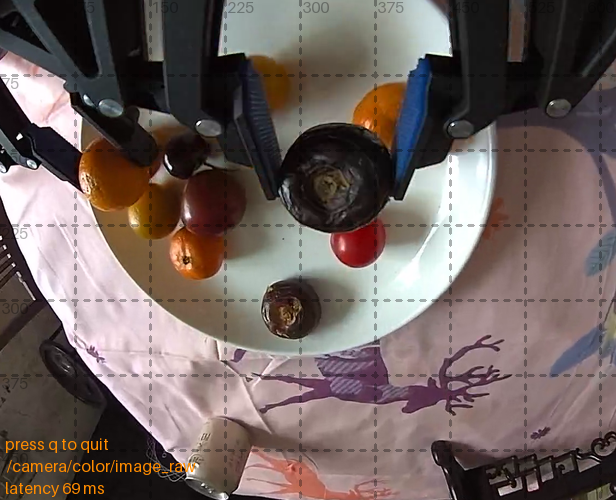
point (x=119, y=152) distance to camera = 140 millimeters
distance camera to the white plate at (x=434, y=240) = 182 millimeters
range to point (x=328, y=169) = 112 millimeters
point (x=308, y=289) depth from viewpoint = 220 millimeters
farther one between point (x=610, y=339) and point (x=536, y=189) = point (x=610, y=339)
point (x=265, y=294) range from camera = 225 millimeters
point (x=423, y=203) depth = 183 millimeters
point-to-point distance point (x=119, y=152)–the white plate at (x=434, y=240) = 174 millimeters
